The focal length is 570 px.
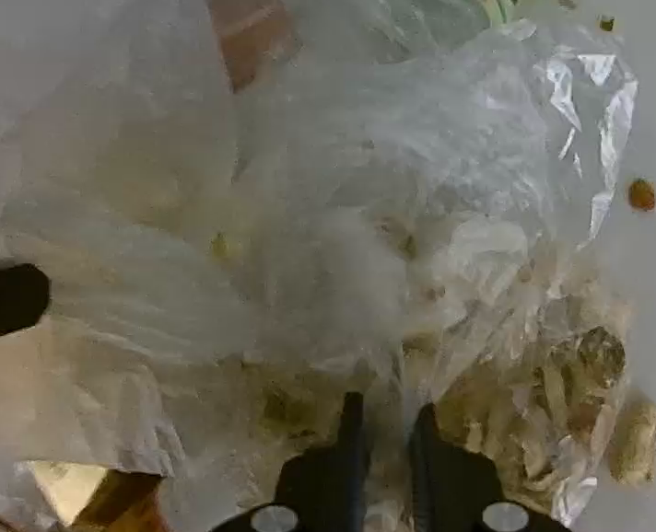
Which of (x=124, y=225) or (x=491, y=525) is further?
(x=124, y=225)

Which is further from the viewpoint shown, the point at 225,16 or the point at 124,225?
the point at 225,16

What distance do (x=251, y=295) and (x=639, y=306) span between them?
0.118 m

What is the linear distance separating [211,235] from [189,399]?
0.042 meters

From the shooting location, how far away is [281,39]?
21.3 centimetres

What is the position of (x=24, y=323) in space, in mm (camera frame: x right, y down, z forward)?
(-84, 15, 139)

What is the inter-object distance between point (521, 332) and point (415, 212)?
0.037 metres

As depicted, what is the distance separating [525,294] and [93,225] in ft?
0.373

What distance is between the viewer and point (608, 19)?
19.1 cm

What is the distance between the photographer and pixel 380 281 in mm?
121

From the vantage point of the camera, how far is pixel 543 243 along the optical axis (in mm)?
127

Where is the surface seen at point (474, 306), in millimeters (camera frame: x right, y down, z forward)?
(32, 9, 121)

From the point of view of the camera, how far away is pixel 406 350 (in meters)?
0.118

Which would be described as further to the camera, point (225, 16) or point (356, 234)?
point (225, 16)

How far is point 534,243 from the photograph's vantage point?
0.126 m

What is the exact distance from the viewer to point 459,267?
121 millimetres

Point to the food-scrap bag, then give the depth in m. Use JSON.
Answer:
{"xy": [481, 256], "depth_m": 0.122}

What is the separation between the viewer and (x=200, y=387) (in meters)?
0.138
